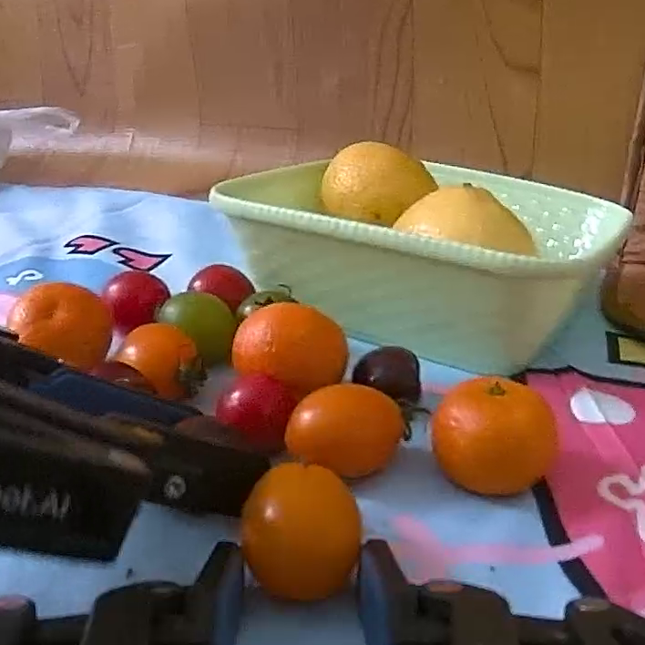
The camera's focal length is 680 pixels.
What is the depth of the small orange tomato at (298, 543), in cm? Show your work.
True size ≈ 3.2 cm
Endpoints: (287, 602), (315, 464)
Apparent size = √((315 - 287)² + (602 - 464)²) = 141 px
Distance from the camera = focal length · true size / apparent size = 680 · 3.2 / 141 = 15.4 cm
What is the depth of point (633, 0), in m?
0.337
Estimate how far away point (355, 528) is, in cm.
14.9
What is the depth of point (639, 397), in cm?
24.7
